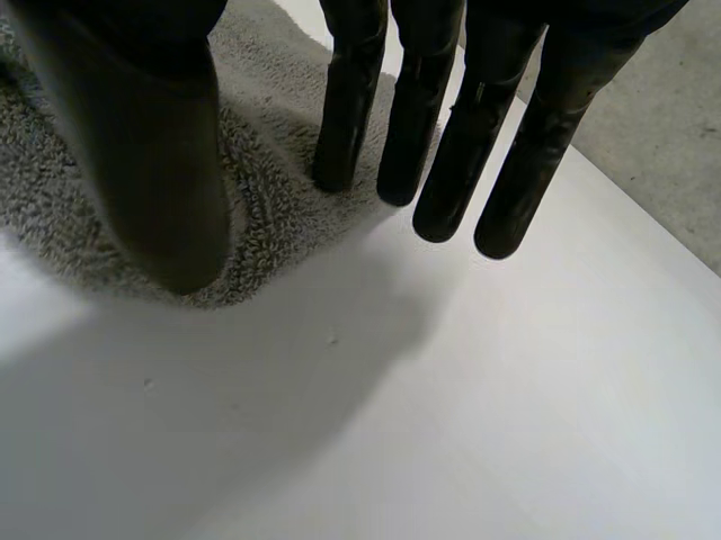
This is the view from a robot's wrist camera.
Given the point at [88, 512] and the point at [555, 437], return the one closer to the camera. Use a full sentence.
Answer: The nearer to the camera, of the point at [88, 512] and the point at [555, 437], is the point at [88, 512].
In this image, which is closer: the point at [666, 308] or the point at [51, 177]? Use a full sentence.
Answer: Of the two, the point at [666, 308] and the point at [51, 177], the one nearest the camera is the point at [51, 177].
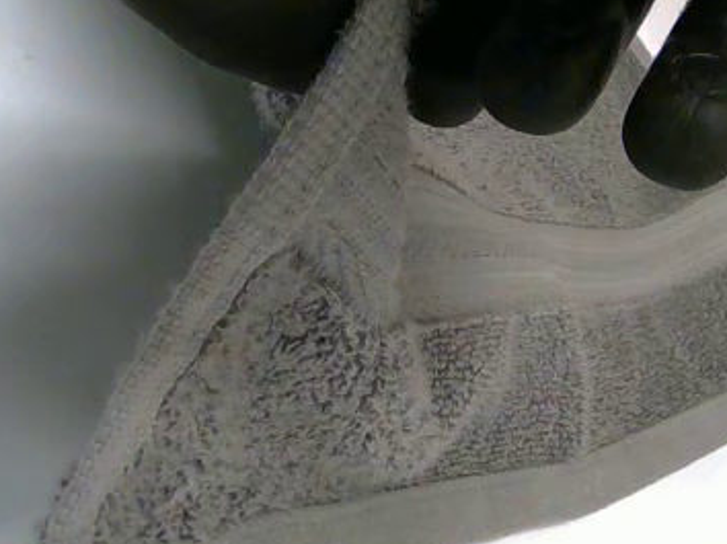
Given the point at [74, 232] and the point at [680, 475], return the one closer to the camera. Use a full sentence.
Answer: The nearer to the camera, of the point at [74, 232] and the point at [680, 475], is the point at [74, 232].
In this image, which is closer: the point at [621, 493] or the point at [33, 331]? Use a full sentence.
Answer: Of the two, the point at [621, 493] and the point at [33, 331], the one nearest the camera is the point at [33, 331].
